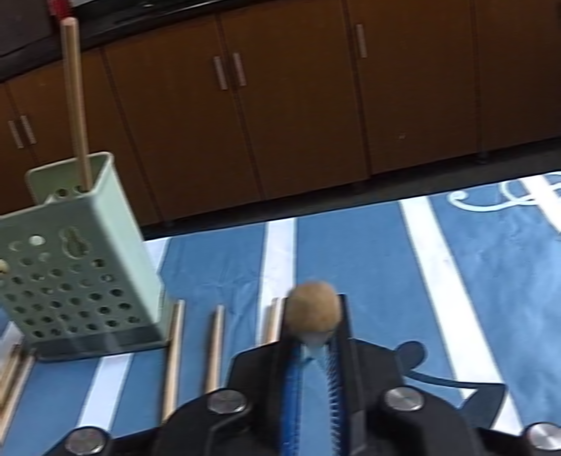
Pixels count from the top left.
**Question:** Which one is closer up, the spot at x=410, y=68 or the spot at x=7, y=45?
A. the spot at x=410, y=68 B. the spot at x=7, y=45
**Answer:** A.

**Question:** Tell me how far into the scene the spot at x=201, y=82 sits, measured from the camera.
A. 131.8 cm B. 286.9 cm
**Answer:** A.

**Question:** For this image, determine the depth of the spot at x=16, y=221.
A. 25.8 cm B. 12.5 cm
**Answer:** A.

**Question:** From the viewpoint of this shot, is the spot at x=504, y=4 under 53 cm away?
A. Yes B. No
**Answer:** B.

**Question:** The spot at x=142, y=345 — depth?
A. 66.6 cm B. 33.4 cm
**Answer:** B.

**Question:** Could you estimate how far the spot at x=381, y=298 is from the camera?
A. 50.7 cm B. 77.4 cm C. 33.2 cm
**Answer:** C.

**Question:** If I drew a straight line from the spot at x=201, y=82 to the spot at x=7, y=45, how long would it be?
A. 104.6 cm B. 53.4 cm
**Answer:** A.

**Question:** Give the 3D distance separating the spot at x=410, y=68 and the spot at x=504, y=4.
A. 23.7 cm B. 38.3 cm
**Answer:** B.

